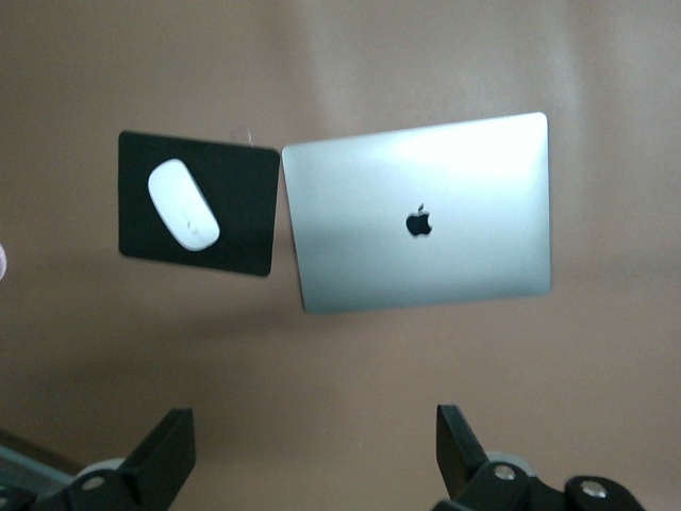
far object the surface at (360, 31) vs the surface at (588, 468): the surface at (588, 468)
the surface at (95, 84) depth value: 49.7 centimetres
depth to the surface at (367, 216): 49.6 centimetres
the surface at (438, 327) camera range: 52.2 centimetres
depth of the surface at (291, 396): 56.4 centimetres
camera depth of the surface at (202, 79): 48.4 centimetres
